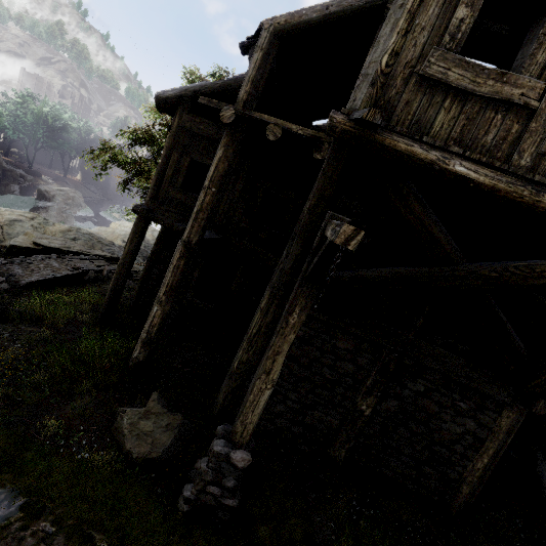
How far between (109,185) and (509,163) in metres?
77.4

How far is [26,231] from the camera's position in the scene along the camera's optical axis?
19.2 metres

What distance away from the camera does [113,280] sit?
998cm

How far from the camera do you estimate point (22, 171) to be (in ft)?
153

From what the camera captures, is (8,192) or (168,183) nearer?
(168,183)

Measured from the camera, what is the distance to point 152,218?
9.65 meters

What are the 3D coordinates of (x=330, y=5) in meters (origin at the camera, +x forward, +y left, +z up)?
(6.08, -1.02, 4.85)

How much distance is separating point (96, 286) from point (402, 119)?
15.2 meters

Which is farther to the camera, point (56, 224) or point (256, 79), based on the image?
point (56, 224)

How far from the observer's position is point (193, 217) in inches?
272

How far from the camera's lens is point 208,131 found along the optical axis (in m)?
9.06

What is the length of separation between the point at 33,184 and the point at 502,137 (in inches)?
2369

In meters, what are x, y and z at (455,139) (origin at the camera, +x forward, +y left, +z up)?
(4.09, -2.17, 1.59)

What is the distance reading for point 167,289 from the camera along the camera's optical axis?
23.5 feet

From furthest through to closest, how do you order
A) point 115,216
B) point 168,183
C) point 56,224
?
point 115,216
point 56,224
point 168,183

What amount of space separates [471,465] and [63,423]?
7690 mm

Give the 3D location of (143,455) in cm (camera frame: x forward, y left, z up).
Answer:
(535, 218, -307)

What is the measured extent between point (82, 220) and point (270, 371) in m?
48.7

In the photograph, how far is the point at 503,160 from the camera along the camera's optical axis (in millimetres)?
4044

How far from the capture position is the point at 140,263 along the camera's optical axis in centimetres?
2446

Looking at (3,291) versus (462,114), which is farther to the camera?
(3,291)

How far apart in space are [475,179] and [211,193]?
182 inches

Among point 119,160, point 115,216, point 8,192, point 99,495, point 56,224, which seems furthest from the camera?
point 115,216
